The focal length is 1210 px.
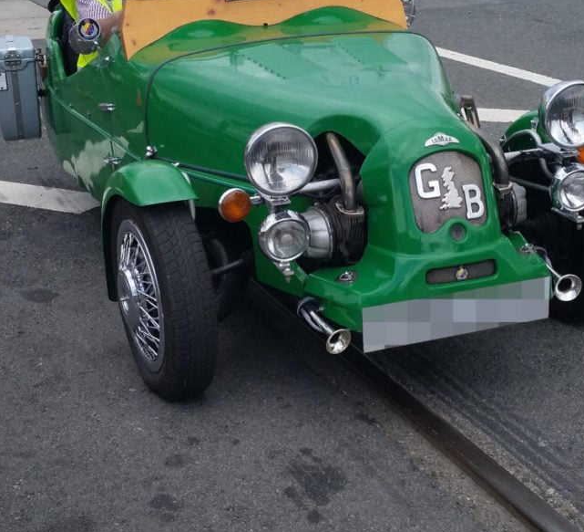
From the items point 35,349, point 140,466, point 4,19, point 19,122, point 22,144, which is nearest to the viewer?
point 140,466

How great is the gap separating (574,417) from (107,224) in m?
1.80

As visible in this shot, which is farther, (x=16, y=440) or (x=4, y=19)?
(x=4, y=19)

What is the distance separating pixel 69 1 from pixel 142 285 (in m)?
2.20

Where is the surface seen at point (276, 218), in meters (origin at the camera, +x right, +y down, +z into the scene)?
(-0.05, -0.15, 3.81)

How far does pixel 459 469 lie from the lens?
12.2 feet

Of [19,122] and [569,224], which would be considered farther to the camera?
[19,122]

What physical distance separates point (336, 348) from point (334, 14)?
6.16 feet

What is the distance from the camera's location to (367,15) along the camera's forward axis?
522 centimetres

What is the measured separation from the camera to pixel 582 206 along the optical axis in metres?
4.17

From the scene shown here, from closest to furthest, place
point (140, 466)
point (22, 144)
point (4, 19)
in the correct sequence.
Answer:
1. point (140, 466)
2. point (22, 144)
3. point (4, 19)

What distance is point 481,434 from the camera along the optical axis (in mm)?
3891

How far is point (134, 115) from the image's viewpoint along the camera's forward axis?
4.80 metres

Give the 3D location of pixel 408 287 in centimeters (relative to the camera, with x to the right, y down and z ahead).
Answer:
(37, 7, 379)

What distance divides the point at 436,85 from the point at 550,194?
0.58 m

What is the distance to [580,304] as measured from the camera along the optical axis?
4.57 metres

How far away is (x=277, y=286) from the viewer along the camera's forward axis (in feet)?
13.5

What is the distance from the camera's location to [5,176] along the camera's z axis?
7.02 meters

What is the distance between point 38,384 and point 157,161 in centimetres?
92

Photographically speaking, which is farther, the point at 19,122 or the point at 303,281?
the point at 19,122

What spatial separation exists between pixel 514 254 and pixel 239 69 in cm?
129

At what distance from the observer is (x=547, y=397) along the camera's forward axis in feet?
13.6

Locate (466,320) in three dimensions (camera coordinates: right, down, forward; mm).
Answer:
(561, 176, 3880)
